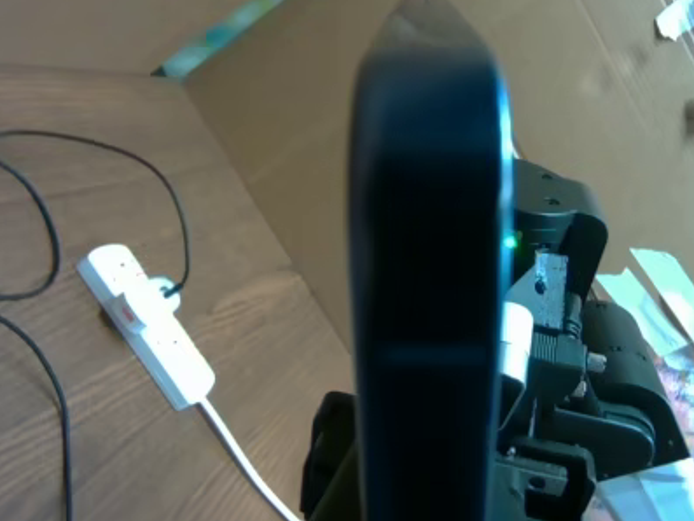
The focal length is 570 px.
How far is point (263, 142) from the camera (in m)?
1.00
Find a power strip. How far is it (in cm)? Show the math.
Position in the image: (140, 310)
Edge pixels: (102, 246), (207, 395)
Size in pixels = √((207 - 102)² + (395 - 246)²) = 182 px
Physical size ≈ 21.0 cm
Distance from the camera = focal length · physical size / size in pixels = 570 · 21.0 / 182 = 65.8 cm
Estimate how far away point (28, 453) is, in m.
0.50
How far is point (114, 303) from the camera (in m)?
0.62
